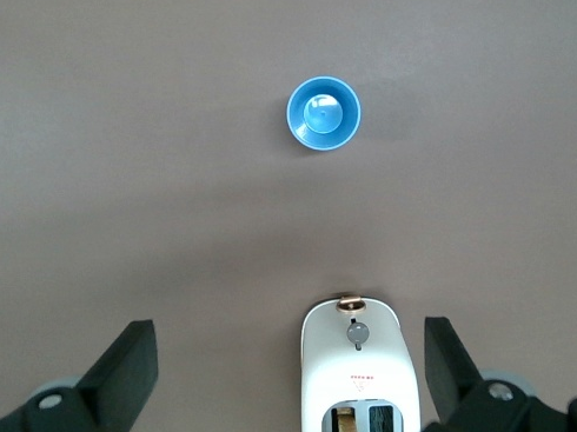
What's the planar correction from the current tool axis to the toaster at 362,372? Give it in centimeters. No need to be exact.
right 6; down 20

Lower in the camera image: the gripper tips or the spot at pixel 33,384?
the spot at pixel 33,384

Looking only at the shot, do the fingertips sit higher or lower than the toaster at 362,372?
higher

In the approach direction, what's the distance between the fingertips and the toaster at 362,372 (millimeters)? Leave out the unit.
292

